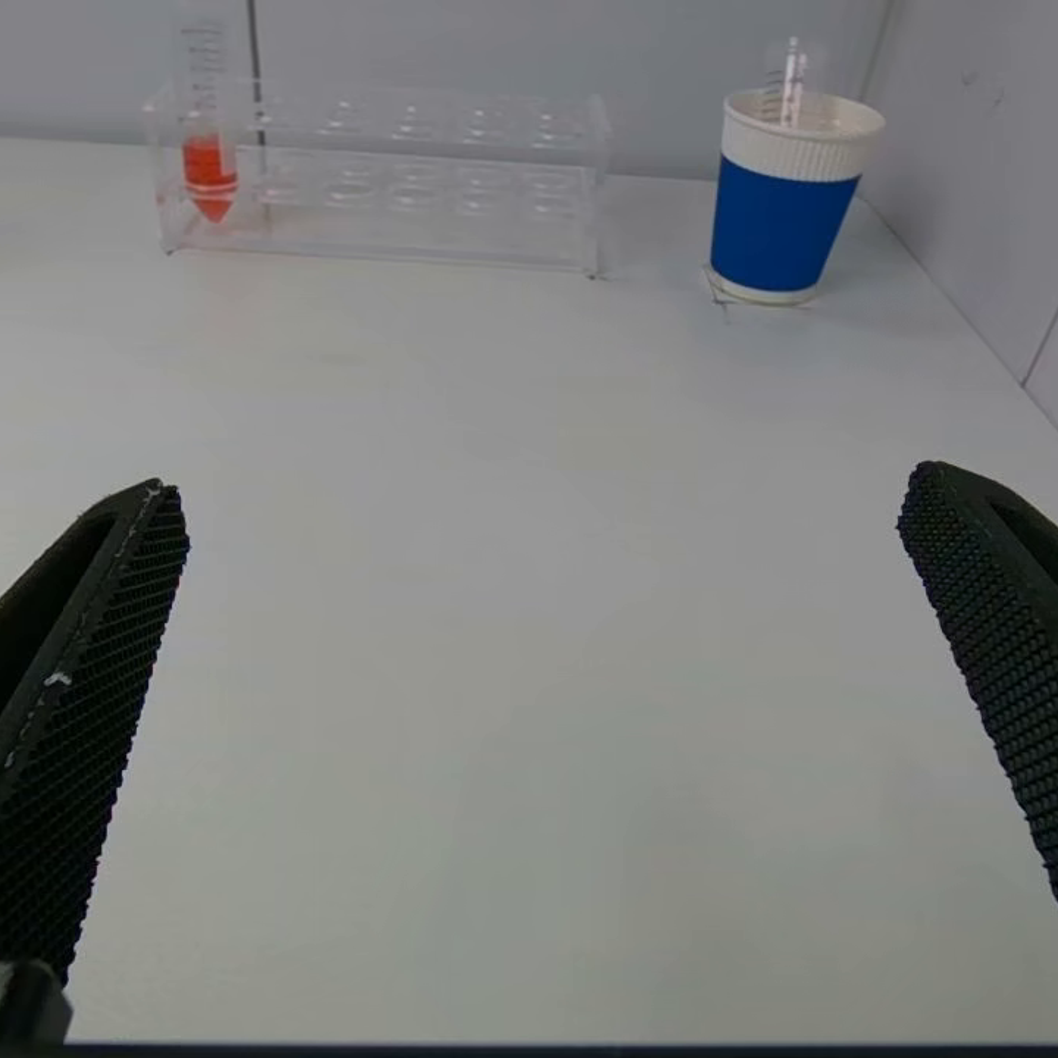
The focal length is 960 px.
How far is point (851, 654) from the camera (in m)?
0.302
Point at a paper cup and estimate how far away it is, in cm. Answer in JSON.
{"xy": [792, 166], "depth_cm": 45.0}
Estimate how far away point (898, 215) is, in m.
0.591
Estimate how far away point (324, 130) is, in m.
0.657
